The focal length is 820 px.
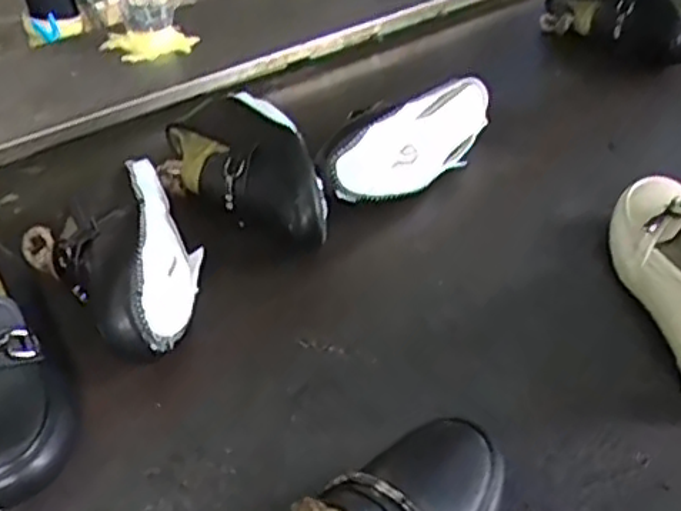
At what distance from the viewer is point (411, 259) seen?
2.183 ft

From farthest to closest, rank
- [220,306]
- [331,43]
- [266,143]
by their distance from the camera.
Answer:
[331,43] > [266,143] > [220,306]

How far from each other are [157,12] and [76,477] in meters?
0.644

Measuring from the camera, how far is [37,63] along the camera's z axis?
95.7 cm

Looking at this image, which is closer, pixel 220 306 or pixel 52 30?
pixel 220 306

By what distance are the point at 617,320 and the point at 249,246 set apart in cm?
30.5

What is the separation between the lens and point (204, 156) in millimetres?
736

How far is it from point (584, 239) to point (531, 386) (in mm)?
154

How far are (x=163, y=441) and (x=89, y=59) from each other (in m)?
0.584

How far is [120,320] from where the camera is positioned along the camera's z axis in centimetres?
52.4

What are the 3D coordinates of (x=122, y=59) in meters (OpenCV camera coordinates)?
(-0.253, -0.227, 0.954)

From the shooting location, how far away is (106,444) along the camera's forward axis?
1.682ft

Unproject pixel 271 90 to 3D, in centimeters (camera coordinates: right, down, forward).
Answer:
(-8.3, -20.1, 99.9)

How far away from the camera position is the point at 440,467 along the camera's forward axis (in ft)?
1.528

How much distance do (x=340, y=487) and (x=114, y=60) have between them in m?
0.684

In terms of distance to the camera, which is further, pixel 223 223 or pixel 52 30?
pixel 52 30

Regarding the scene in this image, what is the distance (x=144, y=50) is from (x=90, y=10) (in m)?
0.303

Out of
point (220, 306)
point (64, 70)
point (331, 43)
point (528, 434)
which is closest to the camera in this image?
point (528, 434)

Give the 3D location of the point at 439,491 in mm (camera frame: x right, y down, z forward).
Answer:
(55, 133, 459)

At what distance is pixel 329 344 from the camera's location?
596mm

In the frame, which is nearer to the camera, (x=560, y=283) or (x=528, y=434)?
(x=528, y=434)

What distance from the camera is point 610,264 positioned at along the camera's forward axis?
0.655 metres

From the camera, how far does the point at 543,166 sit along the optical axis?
2.726 ft
